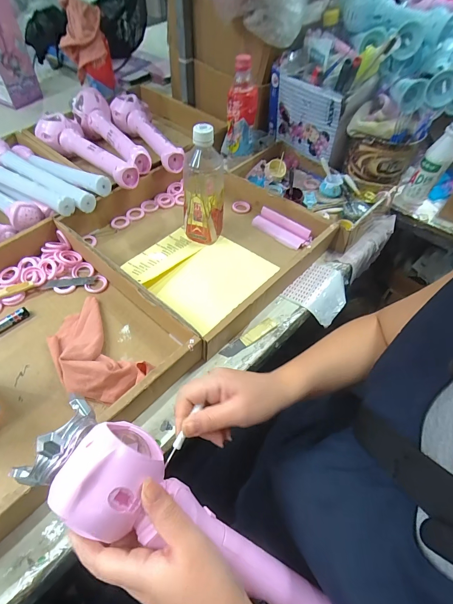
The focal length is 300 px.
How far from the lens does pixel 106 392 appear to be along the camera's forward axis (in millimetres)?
370

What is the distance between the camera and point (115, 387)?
0.371 meters

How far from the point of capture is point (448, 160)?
640 millimetres

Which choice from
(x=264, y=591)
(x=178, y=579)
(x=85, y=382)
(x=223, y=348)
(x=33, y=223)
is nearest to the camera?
(x=178, y=579)

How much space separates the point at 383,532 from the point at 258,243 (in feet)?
1.577

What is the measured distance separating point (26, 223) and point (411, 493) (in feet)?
2.073

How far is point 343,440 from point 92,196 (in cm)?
54.3

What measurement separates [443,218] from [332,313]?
349mm

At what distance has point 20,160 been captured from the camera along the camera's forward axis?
23.94 inches

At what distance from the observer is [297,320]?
0.496m

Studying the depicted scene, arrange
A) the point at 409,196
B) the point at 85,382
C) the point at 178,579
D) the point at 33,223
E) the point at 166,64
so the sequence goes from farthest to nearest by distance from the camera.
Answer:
the point at 166,64 > the point at 409,196 > the point at 33,223 > the point at 85,382 > the point at 178,579

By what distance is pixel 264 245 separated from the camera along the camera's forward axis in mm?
593

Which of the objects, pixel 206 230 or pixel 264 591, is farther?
pixel 206 230

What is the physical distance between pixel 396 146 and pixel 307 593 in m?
0.720

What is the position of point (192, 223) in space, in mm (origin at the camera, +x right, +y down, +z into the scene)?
(-64, -137, 558)

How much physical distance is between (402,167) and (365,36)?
0.251 meters

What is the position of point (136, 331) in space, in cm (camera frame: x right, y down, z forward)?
(-14.1, 4.8, 45.1)

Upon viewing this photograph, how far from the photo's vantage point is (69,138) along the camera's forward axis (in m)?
0.683

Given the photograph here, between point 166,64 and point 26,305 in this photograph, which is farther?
point 166,64

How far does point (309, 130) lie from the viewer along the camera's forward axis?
69.9 centimetres

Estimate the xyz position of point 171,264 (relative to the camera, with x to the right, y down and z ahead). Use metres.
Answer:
(-0.100, -0.062, 0.534)

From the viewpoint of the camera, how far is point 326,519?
0.227m

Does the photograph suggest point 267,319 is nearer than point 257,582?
No
